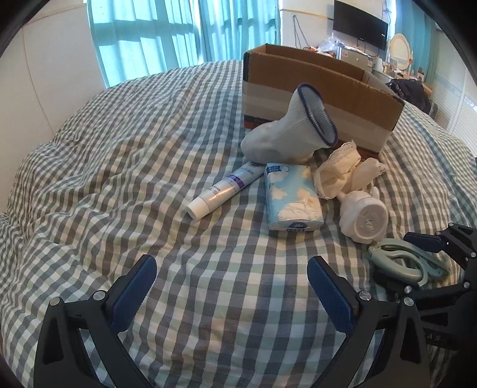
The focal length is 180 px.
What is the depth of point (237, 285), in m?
0.13
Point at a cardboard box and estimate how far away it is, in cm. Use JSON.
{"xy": [322, 81], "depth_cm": 15.6}
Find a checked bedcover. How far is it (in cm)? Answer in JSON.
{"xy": [119, 164], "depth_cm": 23.4}
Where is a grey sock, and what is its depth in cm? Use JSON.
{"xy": [286, 134], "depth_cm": 16.9}
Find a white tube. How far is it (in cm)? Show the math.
Position in the image: (224, 188)
Edges: (220, 180), (232, 197)
Apparent span = sqrt((232 - 220)^2 + (197 - 180)^2) = 21 px
Actual span: about 2.2 cm
Depth = focal length * actual span / apparent span = 180 * 2.2 / 21 = 18.9 cm
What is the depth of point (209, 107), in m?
0.31
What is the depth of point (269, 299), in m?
0.12
